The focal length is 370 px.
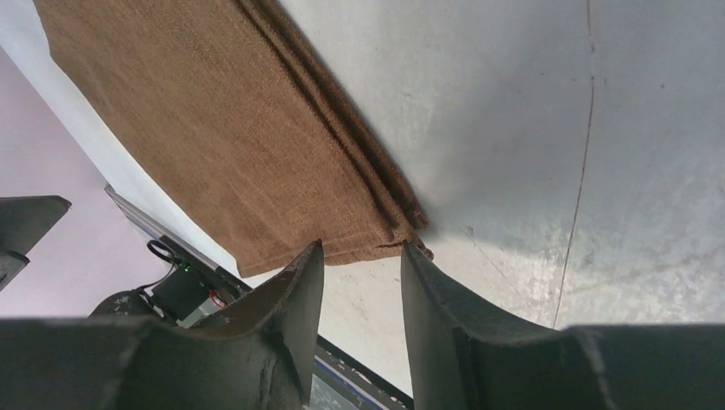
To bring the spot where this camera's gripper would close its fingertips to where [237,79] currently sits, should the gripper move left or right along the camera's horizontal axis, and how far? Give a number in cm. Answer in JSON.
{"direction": "left", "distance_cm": 5.4}

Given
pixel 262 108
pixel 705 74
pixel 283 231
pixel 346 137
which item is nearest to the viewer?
pixel 705 74

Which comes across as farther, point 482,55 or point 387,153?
point 387,153

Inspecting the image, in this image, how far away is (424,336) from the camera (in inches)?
3.47

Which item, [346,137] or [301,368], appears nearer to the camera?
[301,368]

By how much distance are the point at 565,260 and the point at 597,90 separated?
5.8 cm

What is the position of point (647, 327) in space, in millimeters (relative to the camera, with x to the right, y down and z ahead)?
(26, 11, 33)

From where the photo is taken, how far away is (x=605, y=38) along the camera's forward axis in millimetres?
76

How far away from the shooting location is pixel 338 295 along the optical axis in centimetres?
26.6

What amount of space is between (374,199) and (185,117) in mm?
143

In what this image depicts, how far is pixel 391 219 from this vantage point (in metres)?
0.150

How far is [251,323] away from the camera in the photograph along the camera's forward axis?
2.82 inches

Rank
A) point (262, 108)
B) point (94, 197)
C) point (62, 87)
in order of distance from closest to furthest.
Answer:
point (262, 108), point (62, 87), point (94, 197)

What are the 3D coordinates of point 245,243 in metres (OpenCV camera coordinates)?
(-0.094, 0.030, 0.288)

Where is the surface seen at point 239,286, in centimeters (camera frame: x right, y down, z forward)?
(-15.7, 10.2, 46.0)

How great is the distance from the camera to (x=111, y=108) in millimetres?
278

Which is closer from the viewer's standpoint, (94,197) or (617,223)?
(617,223)

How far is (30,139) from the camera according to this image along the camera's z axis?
0.574 m

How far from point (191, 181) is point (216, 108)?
0.116m

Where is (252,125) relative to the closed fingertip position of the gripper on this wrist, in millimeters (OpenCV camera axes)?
(-53, -55, 28)

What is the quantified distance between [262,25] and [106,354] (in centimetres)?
12.5

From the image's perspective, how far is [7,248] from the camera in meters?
0.296

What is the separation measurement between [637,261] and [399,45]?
9.2 centimetres

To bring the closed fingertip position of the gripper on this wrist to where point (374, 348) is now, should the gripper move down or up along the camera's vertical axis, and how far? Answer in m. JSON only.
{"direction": "down", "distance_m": 0.095}

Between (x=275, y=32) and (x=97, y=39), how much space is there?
0.172 meters

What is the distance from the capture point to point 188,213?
331mm

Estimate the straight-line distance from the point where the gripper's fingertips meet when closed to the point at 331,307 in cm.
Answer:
16.3
